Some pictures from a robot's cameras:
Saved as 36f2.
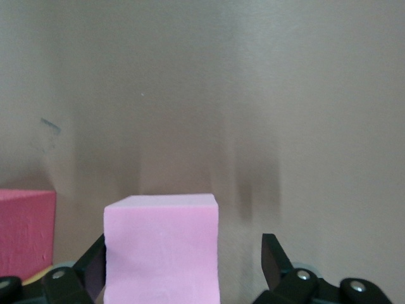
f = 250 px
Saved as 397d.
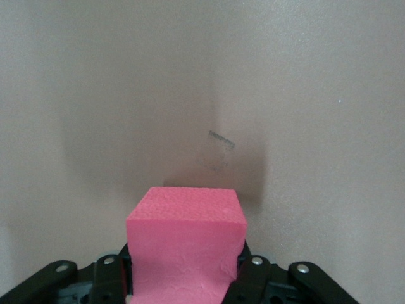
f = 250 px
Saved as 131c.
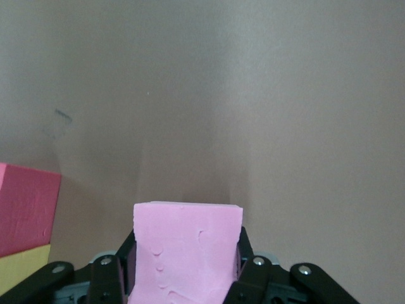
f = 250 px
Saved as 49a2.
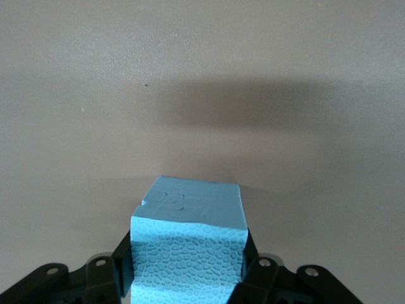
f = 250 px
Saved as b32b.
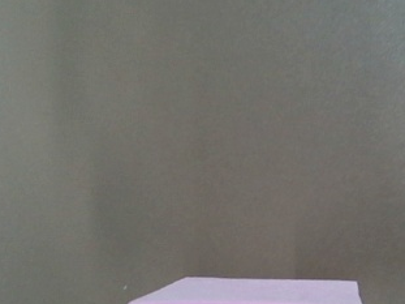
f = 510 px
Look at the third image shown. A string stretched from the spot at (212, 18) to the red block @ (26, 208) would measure 230 mm.
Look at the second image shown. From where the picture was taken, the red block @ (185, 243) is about 120 mm away.
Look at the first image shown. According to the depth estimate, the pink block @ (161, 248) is 129 mm from the camera.
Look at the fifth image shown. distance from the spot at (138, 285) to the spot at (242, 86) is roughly 97 mm
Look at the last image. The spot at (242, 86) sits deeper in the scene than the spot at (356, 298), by 87 mm.
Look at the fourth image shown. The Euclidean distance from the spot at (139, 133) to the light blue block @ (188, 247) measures 86 mm.
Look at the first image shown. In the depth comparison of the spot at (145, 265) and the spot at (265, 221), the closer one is the spot at (145, 265).
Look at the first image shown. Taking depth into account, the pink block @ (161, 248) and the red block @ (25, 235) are 108 mm apart.
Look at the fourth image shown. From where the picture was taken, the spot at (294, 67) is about 155 mm away.
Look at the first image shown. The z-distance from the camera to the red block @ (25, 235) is 167 mm.
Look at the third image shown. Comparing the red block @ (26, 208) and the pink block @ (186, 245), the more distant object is the red block.
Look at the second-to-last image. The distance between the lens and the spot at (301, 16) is 147 mm.
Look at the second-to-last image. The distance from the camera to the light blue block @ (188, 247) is 125 mm.
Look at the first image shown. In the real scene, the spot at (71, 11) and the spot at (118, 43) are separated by 50 mm, point to point.
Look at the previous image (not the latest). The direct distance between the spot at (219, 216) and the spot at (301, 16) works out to 128 mm.
